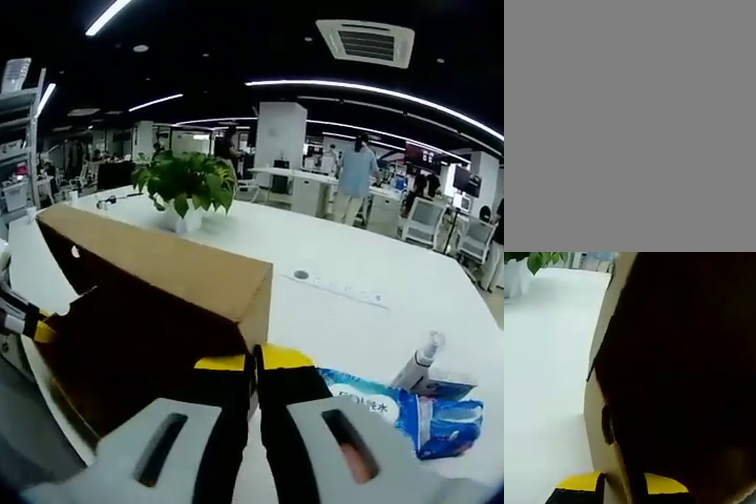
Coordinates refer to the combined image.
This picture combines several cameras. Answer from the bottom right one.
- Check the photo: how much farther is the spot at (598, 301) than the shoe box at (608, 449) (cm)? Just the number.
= 40.3
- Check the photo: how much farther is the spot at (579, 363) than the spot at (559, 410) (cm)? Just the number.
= 7.5
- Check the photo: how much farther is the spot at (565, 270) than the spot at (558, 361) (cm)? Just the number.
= 54.3
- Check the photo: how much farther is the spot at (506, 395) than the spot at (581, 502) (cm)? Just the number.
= 13.1
